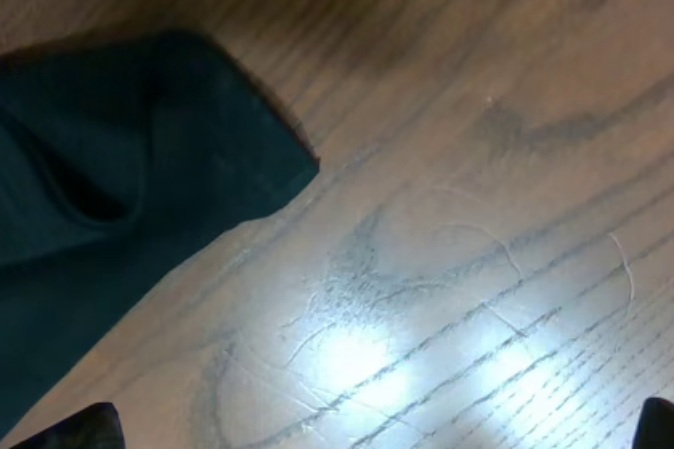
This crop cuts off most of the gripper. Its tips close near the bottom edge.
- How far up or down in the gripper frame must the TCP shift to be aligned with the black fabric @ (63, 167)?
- 2.4 cm up
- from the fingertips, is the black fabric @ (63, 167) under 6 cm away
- no
